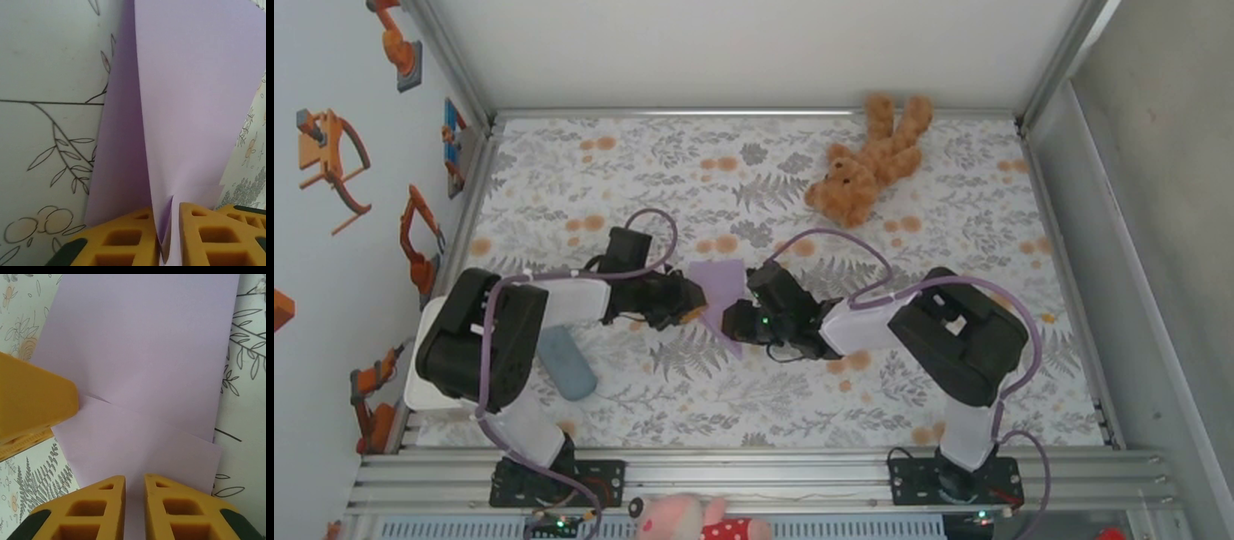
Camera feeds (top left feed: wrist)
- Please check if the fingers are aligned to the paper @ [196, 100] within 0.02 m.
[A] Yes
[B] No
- B
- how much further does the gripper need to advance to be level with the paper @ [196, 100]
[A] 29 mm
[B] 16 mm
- A
